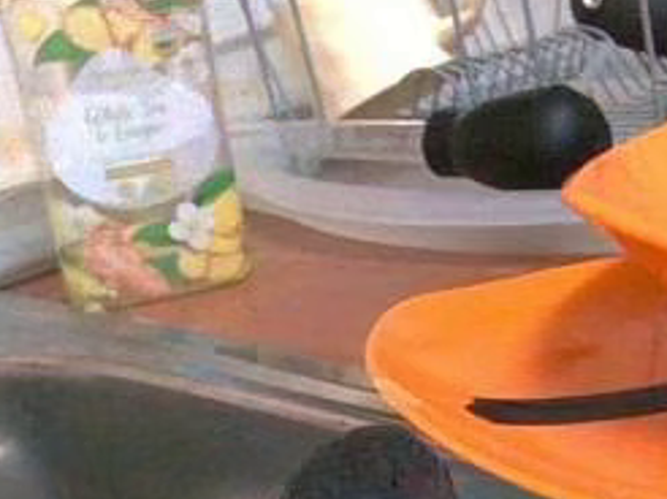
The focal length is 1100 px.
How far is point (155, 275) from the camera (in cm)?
43.6
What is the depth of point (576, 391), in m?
0.306
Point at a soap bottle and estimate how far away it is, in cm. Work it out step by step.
Position in the image: (109, 33)
Opposite edges: (18, 64), (203, 23)
Size in the image = √((203 - 18)² + (64 - 23)²) = 189 px
Actual size ≈ 6.9 cm
Distance from the camera = focal length × actual size / size in the image = 1100 × 6.9 / 189 = 40.2 cm
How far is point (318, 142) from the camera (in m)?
0.533
